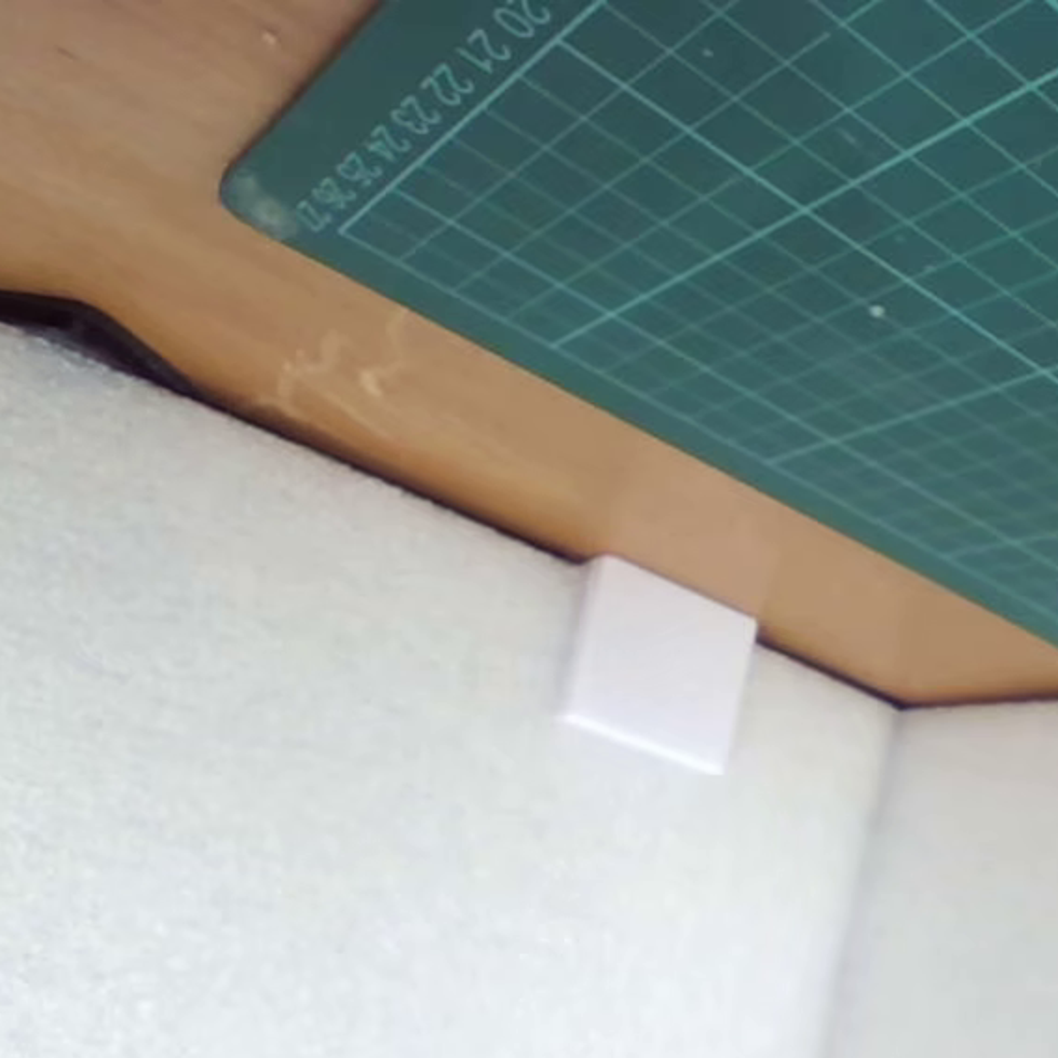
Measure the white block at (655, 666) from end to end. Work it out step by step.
Real size ≈ 6.7 cm
Endpoints: (626, 744), (684, 589)
Size in the image = √((684 − 626)² + (744 − 589)²) = 165 px
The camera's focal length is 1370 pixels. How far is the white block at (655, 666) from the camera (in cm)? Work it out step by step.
Depth = focal length × real size ÷ size in the image = 1370 × 6.7 ÷ 165 = 55.6 cm
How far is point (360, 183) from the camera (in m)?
0.318
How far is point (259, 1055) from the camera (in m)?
0.457
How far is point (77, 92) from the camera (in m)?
0.315
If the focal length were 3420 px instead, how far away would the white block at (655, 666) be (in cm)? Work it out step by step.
Depth = focal length × real size ÷ size in the image = 3420 × 6.7 ÷ 165 = 138.9 cm
